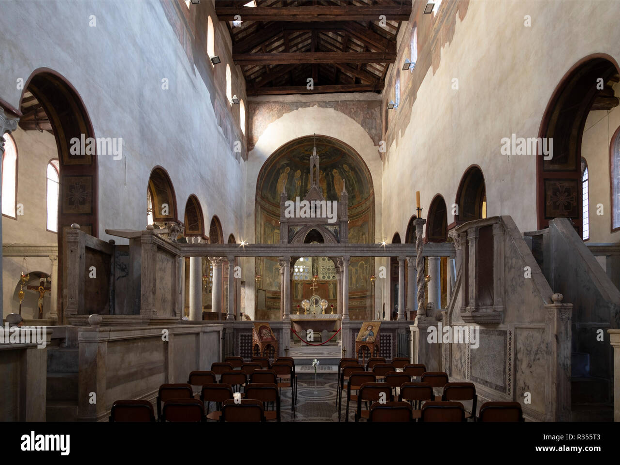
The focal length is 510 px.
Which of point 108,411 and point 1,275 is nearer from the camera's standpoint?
point 108,411

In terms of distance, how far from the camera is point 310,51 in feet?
106

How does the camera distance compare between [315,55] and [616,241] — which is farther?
[315,55]

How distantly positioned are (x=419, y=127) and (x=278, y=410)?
17881 millimetres

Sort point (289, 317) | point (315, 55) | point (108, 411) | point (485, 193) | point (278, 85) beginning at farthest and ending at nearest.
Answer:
1. point (278, 85)
2. point (315, 55)
3. point (289, 317)
4. point (485, 193)
5. point (108, 411)

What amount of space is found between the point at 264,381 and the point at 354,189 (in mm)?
28967

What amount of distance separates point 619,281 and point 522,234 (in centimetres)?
301

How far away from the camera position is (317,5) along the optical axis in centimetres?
2527

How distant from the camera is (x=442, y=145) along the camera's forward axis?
18.3 m

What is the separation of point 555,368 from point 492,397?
6.47ft

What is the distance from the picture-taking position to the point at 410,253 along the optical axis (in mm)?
17401

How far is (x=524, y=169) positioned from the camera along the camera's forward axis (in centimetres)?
1160

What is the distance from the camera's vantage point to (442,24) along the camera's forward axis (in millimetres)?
18087

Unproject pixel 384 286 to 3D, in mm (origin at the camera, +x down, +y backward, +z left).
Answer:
(3198, -30244, -4407)

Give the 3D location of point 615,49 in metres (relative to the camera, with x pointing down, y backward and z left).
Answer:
(-2.97, -8.31, -4.94)

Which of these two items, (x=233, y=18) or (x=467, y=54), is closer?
(x=467, y=54)

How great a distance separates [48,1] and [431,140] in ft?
45.8

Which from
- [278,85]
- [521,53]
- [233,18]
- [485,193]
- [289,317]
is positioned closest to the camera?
[521,53]

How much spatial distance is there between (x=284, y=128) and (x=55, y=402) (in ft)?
92.7

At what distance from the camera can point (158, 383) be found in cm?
853

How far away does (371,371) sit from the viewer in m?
8.91

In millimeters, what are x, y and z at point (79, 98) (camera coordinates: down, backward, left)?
(-2891, -11093, 4980)

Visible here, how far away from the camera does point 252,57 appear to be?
28.6 meters
